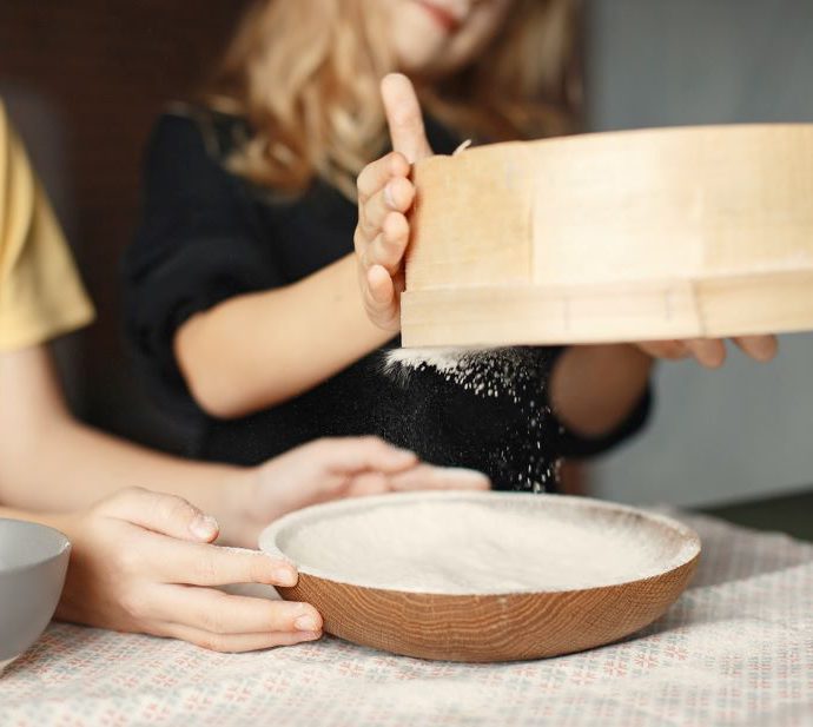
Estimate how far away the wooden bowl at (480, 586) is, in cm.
61.6
